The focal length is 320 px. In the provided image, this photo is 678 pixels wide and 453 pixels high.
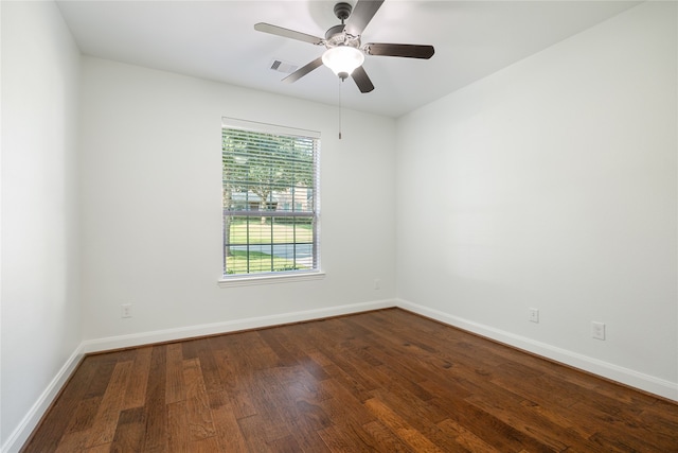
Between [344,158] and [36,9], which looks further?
[344,158]

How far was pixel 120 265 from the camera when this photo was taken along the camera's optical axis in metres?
2.90

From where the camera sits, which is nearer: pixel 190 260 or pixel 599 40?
pixel 599 40

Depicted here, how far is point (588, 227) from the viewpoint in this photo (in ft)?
8.02

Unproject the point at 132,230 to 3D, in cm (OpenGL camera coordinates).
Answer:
(-190, -4, -295)

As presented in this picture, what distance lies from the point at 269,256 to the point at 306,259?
1.54ft

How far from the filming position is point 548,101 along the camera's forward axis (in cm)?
269

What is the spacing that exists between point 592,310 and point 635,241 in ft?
1.94

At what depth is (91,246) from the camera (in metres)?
2.81

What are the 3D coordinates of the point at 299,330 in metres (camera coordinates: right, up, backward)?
(-0.43, -1.11, -3.43)

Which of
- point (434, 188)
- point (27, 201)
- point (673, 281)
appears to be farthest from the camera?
point (434, 188)

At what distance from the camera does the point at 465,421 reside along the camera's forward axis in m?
1.84

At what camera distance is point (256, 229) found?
11.8ft

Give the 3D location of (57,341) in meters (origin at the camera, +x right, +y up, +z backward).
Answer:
(-1.92, -0.78, -2.18)

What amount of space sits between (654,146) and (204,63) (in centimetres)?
353

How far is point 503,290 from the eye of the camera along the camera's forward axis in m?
3.08

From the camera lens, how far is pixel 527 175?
9.41ft

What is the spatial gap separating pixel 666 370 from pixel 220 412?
2.85m

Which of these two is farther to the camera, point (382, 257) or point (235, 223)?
point (382, 257)

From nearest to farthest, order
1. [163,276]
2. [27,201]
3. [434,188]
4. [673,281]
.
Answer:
1. [27,201]
2. [673,281]
3. [163,276]
4. [434,188]

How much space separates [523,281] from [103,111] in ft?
13.3

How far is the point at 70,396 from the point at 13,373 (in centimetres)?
71

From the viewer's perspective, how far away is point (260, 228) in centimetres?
360
